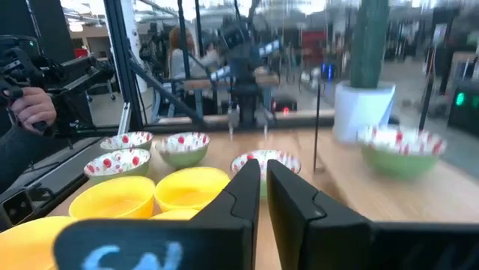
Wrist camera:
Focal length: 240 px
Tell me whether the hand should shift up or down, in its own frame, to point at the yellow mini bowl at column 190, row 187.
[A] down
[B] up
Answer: A
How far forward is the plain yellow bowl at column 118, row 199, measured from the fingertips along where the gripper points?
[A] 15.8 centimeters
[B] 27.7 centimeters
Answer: B
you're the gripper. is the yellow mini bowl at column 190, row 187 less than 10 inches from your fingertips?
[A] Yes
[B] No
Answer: B
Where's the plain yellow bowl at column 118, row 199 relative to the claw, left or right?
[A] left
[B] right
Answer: A
